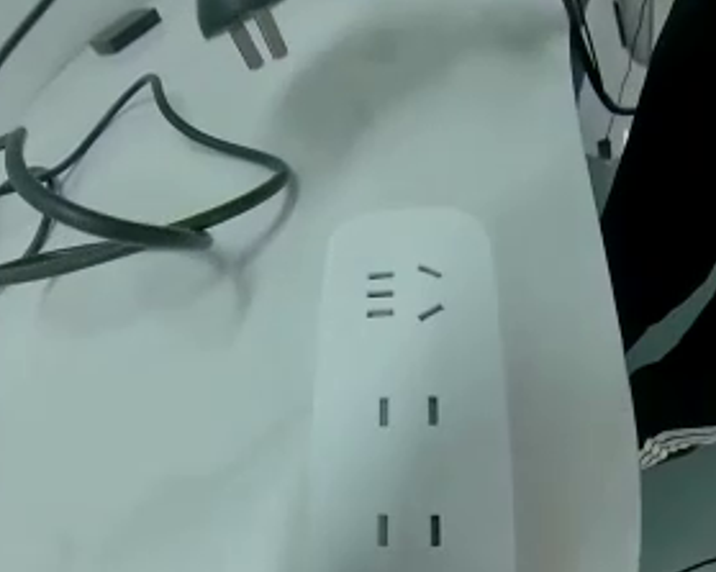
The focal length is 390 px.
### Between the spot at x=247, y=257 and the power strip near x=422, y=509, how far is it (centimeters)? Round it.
13

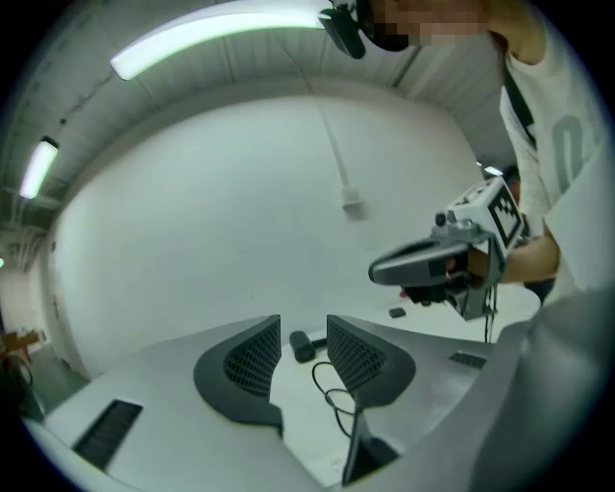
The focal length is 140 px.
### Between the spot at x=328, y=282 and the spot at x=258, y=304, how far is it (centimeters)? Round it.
32

